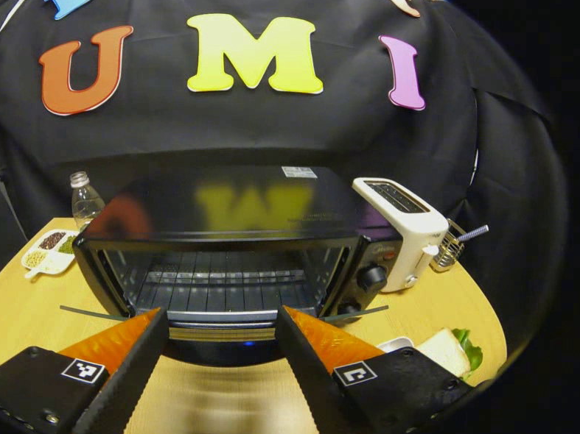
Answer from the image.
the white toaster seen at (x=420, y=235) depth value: 0.297 metres
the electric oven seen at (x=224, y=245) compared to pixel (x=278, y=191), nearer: The electric oven seen at (x=224, y=245)
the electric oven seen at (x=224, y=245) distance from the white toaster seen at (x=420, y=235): 0.268 metres
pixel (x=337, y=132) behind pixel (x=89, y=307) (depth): 0.325 metres
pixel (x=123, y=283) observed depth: 0.206 metres
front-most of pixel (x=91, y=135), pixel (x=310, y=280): Pixel (x=310, y=280)
